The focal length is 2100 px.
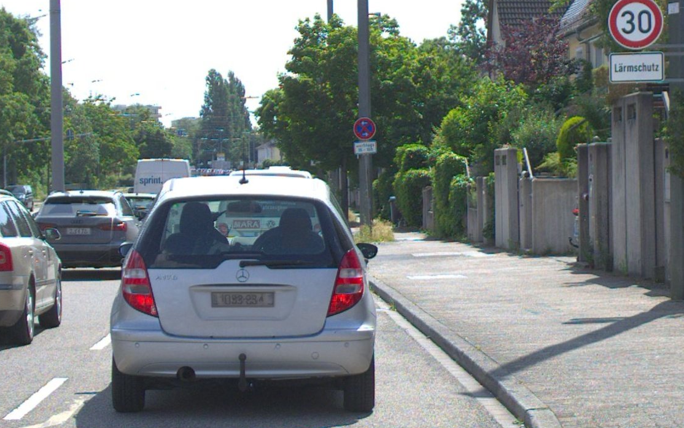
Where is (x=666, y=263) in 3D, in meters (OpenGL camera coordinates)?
(4.37, -0.66, -28.37)

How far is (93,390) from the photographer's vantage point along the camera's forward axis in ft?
50.8

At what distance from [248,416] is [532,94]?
4682cm

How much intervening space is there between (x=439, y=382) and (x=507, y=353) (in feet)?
4.26

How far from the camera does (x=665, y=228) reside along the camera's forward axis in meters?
28.3

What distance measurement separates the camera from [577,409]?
13.4 meters

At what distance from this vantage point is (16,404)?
47.4 ft

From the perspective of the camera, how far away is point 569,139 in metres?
51.4

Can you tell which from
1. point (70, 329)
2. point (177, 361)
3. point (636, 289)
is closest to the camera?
point (177, 361)

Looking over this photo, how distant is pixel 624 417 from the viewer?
13165 millimetres

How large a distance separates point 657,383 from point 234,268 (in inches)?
139

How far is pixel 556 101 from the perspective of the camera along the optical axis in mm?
62274

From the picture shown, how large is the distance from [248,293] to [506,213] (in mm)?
35612

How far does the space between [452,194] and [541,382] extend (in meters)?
49.5

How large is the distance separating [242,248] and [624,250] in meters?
18.3

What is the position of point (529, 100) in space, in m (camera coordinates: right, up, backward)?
(5.32, 3.19, -59.81)

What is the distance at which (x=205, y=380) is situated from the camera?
13.4 metres

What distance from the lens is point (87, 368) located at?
1711 centimetres

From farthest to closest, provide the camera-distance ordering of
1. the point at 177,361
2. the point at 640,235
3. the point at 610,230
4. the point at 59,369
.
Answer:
the point at 610,230, the point at 640,235, the point at 59,369, the point at 177,361

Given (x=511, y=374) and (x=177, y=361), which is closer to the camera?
(x=177, y=361)

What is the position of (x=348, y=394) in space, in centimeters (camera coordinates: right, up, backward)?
(4, -116, -1360)

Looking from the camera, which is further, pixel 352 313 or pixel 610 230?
pixel 610 230
